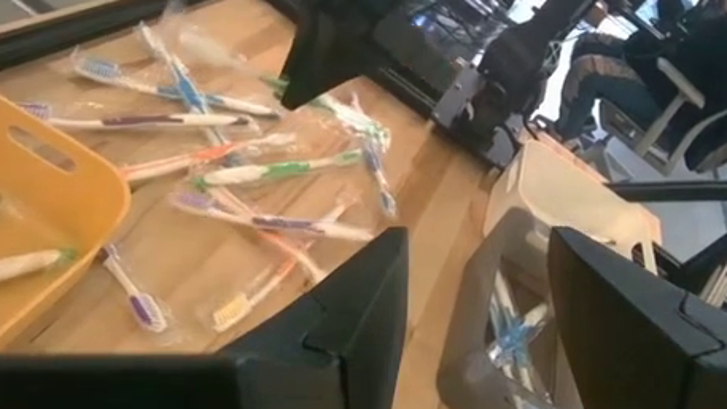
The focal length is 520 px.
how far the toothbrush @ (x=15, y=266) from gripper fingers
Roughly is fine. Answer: 0.34 m
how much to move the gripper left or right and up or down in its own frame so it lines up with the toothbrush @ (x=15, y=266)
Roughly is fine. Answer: 0.27 m to the left; 0.12 m down
